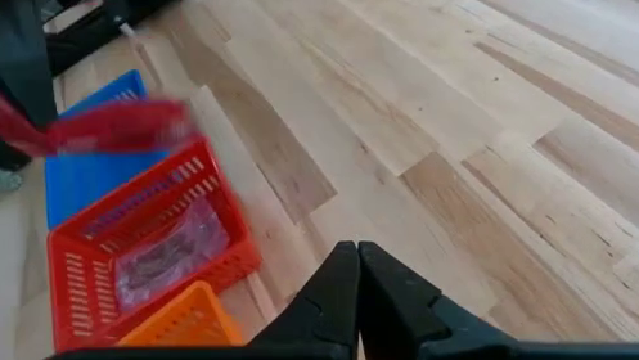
point (280, 103) camera distance (inches) = 16.5
range delta point (327, 25) minus point (454, 306) (inches) = 15.6
sensor-to-point (364, 75) distance (inches) = 15.9
point (409, 337) depth from viewpoint (inches) = 2.5
point (478, 219) depth (inches) = 11.4
point (97, 315) camera distance (inches) = 12.6
